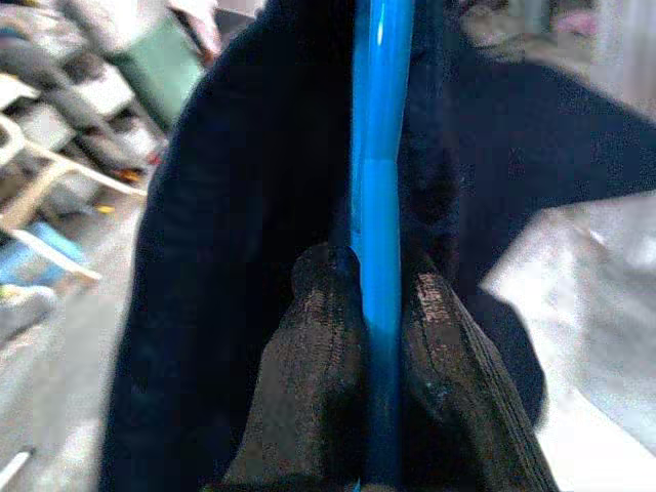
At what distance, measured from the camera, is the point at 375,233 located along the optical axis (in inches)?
2.78

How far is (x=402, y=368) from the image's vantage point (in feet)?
0.214

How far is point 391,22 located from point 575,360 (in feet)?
2.916

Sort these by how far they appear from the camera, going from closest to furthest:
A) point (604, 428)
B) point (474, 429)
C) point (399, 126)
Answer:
point (474, 429) < point (399, 126) < point (604, 428)

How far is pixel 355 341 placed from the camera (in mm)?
63

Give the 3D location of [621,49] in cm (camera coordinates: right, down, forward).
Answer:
(40.1, -26.3, 56.2)

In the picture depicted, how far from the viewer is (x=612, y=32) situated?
0.563 m

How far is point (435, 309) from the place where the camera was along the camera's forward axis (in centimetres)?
6.7

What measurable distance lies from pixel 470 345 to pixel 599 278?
975 mm

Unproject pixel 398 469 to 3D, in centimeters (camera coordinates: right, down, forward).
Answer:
(1.1, 3.5, 6.4)

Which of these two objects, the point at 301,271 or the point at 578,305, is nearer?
the point at 301,271

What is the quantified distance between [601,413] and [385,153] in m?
0.850

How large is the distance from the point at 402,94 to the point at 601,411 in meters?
0.854

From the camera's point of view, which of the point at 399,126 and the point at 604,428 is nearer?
the point at 399,126

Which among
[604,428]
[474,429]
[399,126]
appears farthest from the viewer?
[604,428]

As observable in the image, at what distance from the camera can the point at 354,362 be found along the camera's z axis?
61 millimetres

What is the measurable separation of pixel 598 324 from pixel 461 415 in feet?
3.028

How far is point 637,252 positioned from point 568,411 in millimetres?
385

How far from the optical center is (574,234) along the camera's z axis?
37.45 inches

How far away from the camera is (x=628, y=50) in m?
0.554

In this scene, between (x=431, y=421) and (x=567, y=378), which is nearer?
(x=431, y=421)

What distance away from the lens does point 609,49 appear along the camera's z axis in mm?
578

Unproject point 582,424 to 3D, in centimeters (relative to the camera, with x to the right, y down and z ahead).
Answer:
(44.2, 31.7, 71.3)
